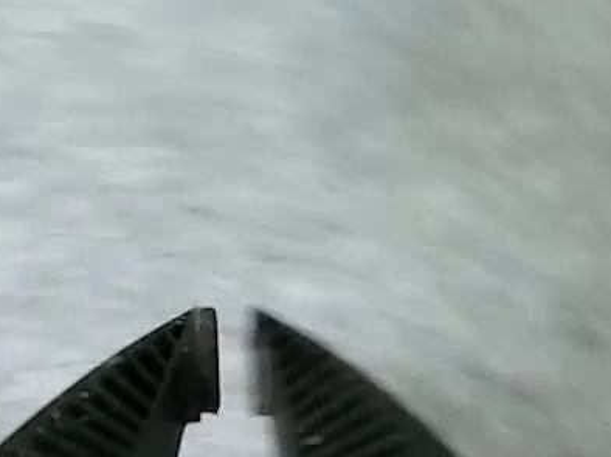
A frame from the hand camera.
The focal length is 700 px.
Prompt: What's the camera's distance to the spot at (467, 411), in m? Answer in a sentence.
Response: The depth is 0.215 meters.

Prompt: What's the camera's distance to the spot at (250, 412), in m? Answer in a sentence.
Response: The depth is 0.211 meters.

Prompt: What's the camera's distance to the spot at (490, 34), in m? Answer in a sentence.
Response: The depth is 0.196 meters.

